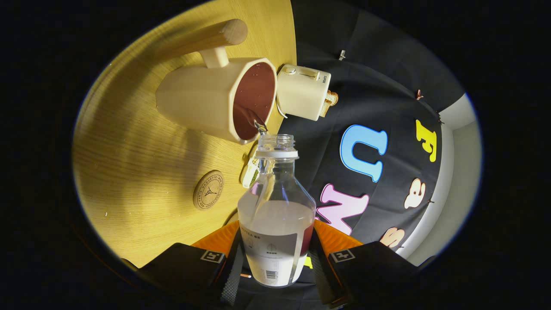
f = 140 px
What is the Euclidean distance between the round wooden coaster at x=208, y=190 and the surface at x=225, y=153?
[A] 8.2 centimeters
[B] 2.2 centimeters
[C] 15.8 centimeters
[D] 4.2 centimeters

[A]

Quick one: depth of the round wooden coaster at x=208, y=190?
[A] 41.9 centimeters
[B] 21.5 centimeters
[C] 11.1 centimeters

[B]

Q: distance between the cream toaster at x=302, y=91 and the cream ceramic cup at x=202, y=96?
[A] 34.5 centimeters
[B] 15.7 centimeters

[A]

